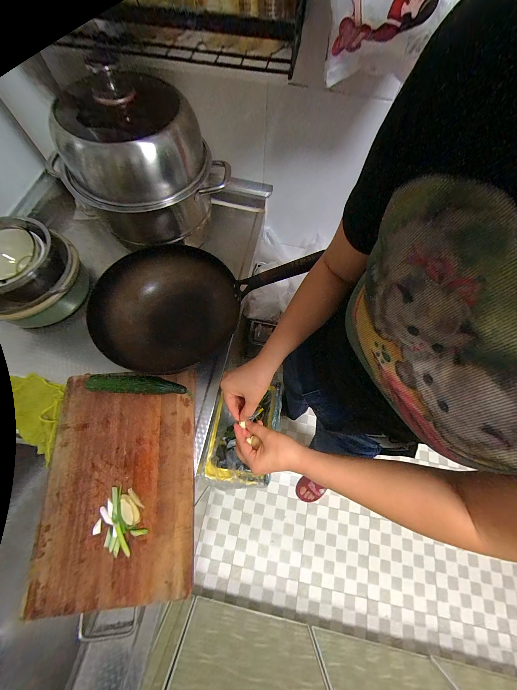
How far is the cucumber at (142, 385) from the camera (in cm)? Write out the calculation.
Edge pixels: (85, 381), (186, 387)
Physical size ≈ 20.7 cm
Size in the image = √((186 - 85)² + (387 - 381)²) = 101 px
Focal length ≈ 230 px
Distance from the camera = focal length × physical size / size in the image = 230 × 20.7 / 101 = 47.1 cm
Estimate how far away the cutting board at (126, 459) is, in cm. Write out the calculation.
Edge pixels: (87, 375), (87, 612)
Physical size ≈ 43.6 cm
Size in the image = 612 - 375 = 237 px
Distance from the camera = focal length × physical size / size in the image = 230 × 43.6 / 237 = 42.3 cm
